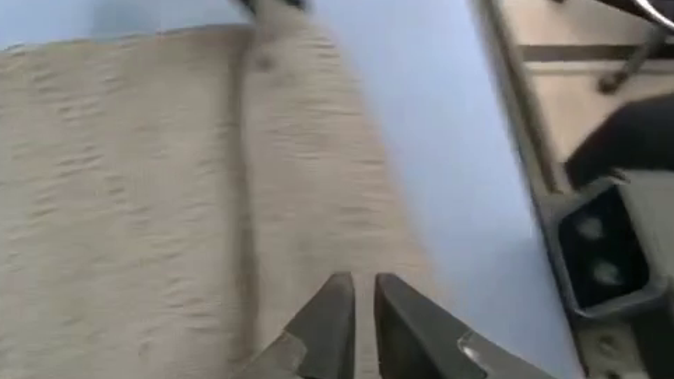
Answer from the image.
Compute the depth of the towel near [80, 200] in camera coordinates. roughly 18.8 centimeters
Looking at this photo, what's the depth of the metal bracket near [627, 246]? roughly 15.7 centimeters
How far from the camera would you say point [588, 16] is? roughly 193.3 centimeters
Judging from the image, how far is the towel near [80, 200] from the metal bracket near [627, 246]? roughly 21.2 centimeters
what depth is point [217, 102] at roughly 21.7 centimeters
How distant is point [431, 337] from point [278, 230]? roughly 12.1 centimeters
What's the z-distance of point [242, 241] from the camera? roughly 18.6 centimeters
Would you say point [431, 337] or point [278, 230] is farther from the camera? point [278, 230]
